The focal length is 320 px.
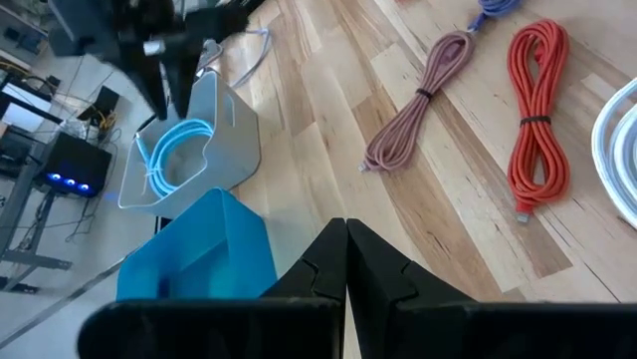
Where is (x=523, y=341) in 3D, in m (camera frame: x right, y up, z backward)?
(0.023, -0.018, -0.036)

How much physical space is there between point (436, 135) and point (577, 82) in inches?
4.22

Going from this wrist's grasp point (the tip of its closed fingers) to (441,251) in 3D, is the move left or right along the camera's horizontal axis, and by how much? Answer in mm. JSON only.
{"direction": "right", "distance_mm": 83}

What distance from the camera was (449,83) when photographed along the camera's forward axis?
30.5 centimetres

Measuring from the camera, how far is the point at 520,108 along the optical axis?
0.250 m

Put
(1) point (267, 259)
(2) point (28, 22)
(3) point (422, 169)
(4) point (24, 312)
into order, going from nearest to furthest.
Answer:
(3) point (422, 169)
(1) point (267, 259)
(4) point (24, 312)
(2) point (28, 22)

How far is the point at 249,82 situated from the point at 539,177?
17.30 inches

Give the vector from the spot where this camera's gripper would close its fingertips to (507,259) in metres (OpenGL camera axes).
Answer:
(0.118, -0.034, -0.111)

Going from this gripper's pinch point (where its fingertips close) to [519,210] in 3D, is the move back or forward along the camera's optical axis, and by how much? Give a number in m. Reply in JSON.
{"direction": "forward", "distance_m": 0.113}

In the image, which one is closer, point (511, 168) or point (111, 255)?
point (511, 168)

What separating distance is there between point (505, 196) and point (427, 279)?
207 mm

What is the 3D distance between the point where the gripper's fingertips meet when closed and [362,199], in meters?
0.202

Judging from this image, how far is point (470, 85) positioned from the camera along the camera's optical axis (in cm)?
29.1

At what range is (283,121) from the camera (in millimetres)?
434

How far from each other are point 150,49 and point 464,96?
0.995ft

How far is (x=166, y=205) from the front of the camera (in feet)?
1.407

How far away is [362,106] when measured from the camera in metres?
0.359

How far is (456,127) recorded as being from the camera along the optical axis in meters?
0.283

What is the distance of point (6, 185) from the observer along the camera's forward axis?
2.841 m

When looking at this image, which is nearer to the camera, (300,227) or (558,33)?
(558,33)

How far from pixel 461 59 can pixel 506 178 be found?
4.95 inches

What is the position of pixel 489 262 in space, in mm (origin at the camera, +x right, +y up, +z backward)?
(119, -57, -226)

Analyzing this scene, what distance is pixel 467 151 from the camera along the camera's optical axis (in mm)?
268

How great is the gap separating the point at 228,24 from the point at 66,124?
4.208 meters

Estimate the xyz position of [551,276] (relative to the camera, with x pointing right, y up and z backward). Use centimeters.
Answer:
(14.7, -6.0, -20.2)

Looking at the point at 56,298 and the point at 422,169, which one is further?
the point at 56,298

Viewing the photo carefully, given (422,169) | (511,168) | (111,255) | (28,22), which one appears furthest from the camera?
(28,22)
